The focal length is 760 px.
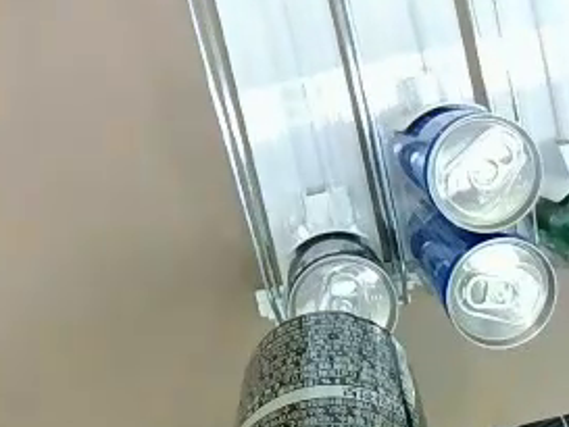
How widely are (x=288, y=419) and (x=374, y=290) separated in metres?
0.20

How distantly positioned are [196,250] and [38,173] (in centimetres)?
11.4

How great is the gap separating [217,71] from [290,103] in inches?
1.89

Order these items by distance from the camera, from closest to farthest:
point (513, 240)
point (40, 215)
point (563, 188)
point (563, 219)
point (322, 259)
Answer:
point (513, 240)
point (322, 259)
point (563, 219)
point (563, 188)
point (40, 215)

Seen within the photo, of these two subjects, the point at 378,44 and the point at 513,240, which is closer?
the point at 513,240

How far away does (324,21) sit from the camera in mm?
443

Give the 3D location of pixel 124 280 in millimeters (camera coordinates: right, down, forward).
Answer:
(-103, 42, 477)

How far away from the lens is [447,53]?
0.45 m

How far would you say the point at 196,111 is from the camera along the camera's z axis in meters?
0.46

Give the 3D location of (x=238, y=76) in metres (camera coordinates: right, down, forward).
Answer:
(-0.027, -0.083, 0.448)

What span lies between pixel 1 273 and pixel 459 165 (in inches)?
12.27

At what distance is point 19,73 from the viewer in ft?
1.50

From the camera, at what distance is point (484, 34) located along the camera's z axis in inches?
17.44

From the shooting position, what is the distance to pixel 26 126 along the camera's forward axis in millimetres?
461

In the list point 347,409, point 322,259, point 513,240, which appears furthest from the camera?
point 322,259

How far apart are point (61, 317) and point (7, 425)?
95mm

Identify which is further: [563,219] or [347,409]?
[563,219]

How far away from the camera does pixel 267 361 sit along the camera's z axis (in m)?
0.19

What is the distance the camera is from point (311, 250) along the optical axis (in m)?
0.39

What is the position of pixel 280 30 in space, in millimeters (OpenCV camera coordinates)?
(-2, -110, 444)

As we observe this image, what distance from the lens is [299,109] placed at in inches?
17.73

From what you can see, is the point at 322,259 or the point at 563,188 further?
the point at 563,188

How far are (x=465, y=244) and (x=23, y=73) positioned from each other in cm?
29.3
